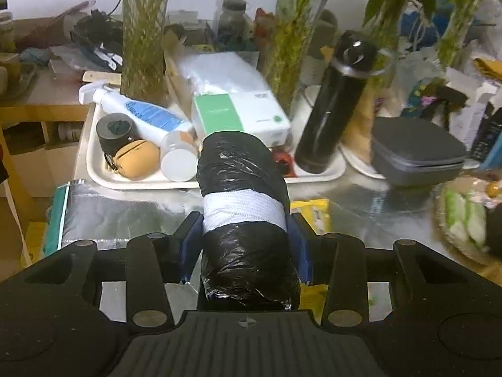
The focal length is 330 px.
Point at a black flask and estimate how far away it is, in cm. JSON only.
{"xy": [332, 110], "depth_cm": 48.5}
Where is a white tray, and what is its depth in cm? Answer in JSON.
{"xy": [123, 183], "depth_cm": 44.0}
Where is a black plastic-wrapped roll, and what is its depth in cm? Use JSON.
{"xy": [245, 226], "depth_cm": 13.0}
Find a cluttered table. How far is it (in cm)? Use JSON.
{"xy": [360, 204], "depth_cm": 52.0}
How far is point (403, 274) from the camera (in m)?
0.08
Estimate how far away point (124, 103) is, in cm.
52.3
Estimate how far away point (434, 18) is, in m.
0.98
